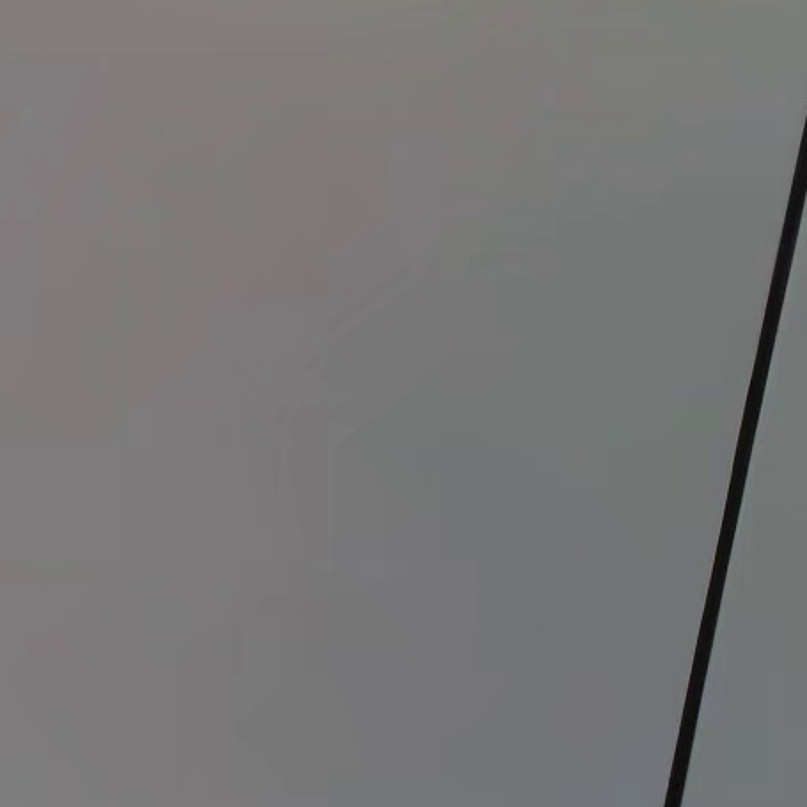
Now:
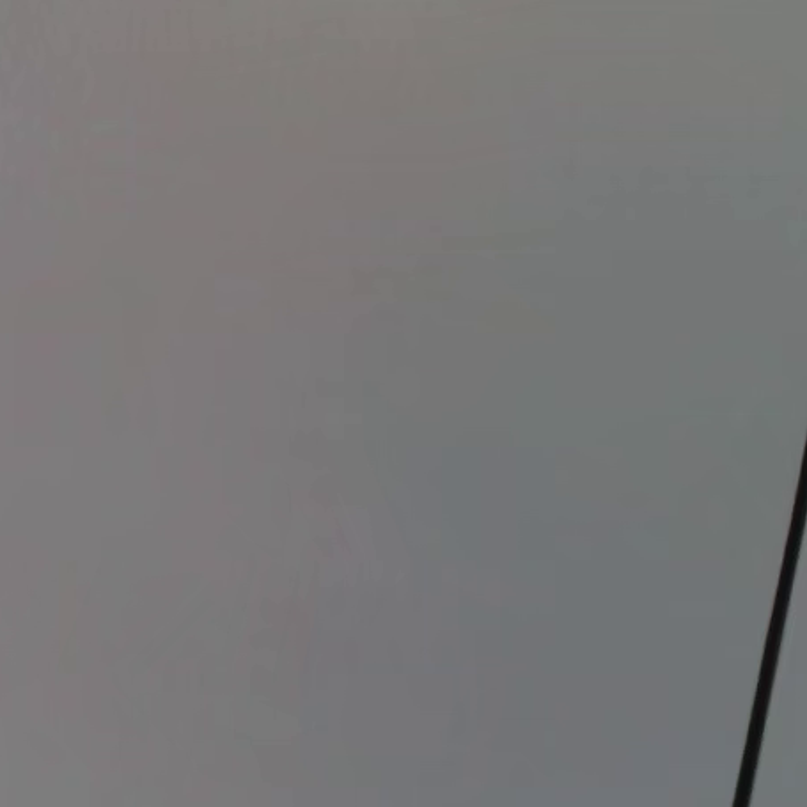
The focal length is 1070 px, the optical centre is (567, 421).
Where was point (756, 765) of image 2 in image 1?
[693, 760]
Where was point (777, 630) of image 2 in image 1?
[714, 626]
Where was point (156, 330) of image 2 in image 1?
[93, 327]
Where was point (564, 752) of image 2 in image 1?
[504, 750]
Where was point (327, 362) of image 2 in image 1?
[266, 360]
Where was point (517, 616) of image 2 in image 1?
[456, 613]
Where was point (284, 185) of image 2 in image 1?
[223, 182]
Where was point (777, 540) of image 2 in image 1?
[714, 536]
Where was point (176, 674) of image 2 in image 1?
[113, 674]
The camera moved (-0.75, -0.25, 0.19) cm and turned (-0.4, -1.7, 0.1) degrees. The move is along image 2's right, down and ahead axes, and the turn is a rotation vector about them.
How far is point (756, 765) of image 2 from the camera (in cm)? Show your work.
Match in image 1: (693, 760)
Lens distortion: small
Corrected for the turn = (693, 760) rotated by (0.4, 1.7, -0.1) degrees = (726, 753)
Disparity in x = 726 - 756 = -30 px
Pixels from centre = 726 - 567 = 159 px
Depth = (focal length × move right - pixels from centre × move ahead) / disparity = (1070 × (-0.75) - 159 × 0.19) / (-30) = (-802.5 - 30.21) / (-30) = -832.71 / (-30) = 27.8 cm
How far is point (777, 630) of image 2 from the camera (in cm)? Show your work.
Match in image 1: (714, 626)
Lens distortion: small
Corrected for the turn = (714, 626) rotated by (0.4, 1.7, -0.1) degrees = (747, 619)
Disparity in x = 747 - 777 = -30 px
Pixels from centre = 747 - 567 = 180 px
Depth = (focal length × move right - pixels from centre × move ahead) / disparity = (1070 × (-0.75) - 180 × 0.19) / (-30) = (-802.5 - 34.2) / (-30) = -836.7 / (-30) = 27.9 cm
